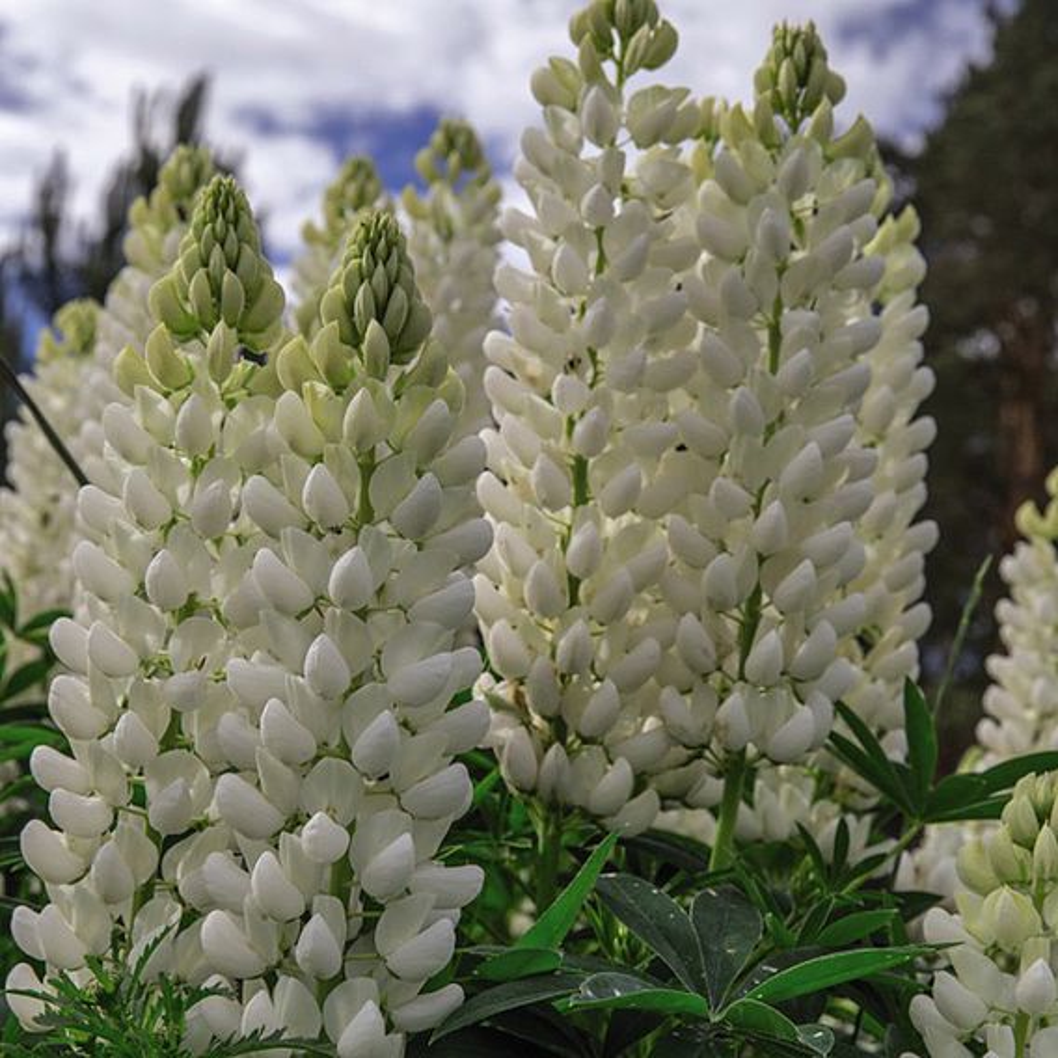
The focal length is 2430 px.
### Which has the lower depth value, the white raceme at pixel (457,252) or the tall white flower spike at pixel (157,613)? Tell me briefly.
Closer: the tall white flower spike

